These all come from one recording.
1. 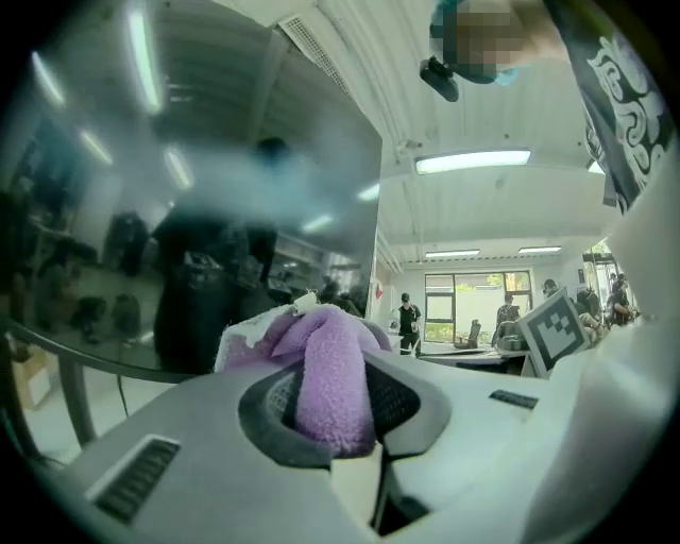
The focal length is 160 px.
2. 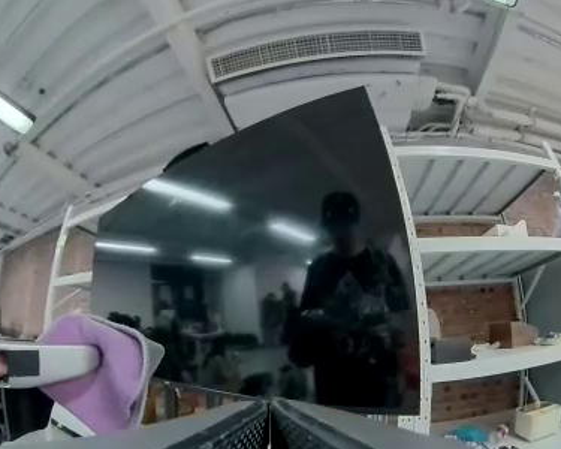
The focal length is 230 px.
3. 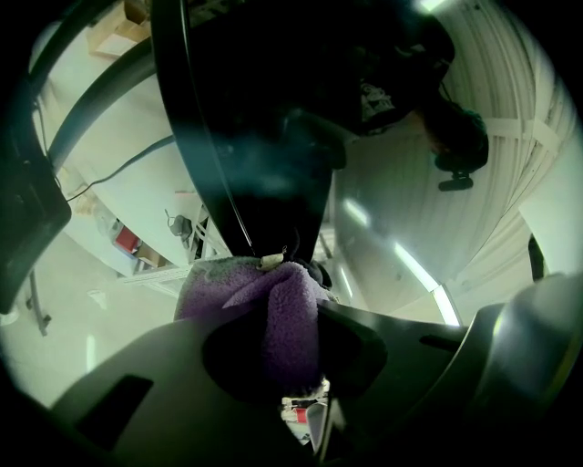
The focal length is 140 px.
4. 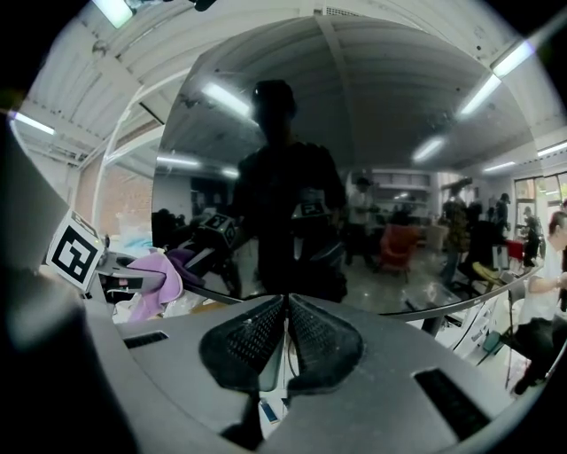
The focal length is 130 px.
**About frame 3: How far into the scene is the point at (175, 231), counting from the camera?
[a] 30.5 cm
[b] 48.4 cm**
b

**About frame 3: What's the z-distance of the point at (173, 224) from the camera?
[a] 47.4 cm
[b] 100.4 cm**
a

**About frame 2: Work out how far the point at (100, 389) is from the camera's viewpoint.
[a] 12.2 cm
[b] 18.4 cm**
a

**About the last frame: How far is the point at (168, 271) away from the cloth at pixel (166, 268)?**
0.9 cm.

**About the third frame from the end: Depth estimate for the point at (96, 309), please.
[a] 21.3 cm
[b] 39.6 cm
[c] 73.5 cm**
c

